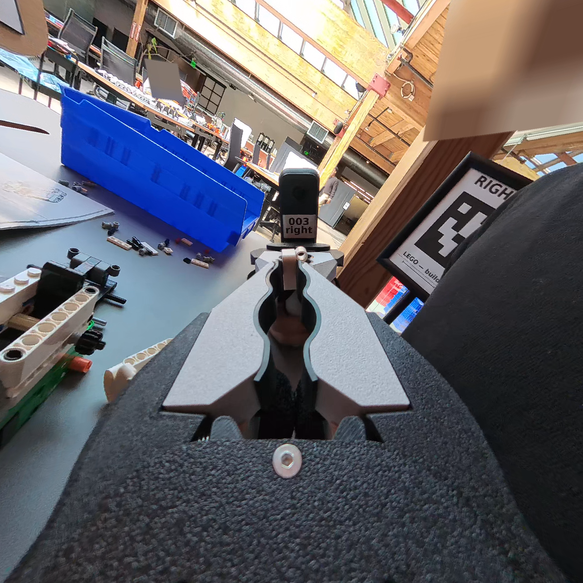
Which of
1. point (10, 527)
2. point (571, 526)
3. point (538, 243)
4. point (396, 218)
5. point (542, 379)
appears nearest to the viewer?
point (10, 527)

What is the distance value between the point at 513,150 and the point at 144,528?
17.852 ft

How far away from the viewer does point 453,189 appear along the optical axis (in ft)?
1.848

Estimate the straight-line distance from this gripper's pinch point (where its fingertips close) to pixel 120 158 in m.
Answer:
0.369

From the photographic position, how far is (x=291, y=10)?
12.871 ft

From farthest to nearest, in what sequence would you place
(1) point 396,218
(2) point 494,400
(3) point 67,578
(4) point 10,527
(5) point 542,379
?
(1) point 396,218
(2) point 494,400
(5) point 542,379
(4) point 10,527
(3) point 67,578

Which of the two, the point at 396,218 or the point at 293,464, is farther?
the point at 396,218

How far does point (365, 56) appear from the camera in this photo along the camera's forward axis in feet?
13.252

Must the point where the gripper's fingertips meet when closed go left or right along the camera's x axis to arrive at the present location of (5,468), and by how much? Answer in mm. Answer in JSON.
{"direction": "left", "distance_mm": 130}

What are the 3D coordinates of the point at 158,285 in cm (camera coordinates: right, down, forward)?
(-14.5, -0.7, 26.7)

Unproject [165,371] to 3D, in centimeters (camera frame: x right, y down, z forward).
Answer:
(-3.7, 2.4, 7.2)

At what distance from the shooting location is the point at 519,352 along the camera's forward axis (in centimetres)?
19.8

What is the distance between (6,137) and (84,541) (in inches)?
21.41

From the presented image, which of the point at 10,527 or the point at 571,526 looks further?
the point at 571,526

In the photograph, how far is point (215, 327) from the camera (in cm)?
8.9

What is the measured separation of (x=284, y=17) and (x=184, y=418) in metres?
5.949

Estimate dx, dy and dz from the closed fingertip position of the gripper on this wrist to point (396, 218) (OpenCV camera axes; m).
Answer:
(0.322, -0.209, 0.595)

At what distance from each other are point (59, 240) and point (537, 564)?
13.71 inches

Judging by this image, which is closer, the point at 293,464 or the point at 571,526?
the point at 293,464

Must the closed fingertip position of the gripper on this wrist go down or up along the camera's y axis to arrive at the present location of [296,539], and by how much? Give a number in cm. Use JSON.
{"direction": "down", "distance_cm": 5.5}

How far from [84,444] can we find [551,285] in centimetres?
34.2

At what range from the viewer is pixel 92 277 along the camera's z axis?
0.209 meters

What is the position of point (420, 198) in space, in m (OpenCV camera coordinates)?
(0.381, -0.275, 0.722)

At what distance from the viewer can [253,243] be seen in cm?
56.4

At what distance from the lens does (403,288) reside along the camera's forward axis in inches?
140.72

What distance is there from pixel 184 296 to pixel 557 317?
0.337 m

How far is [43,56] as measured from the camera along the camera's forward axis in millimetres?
1840
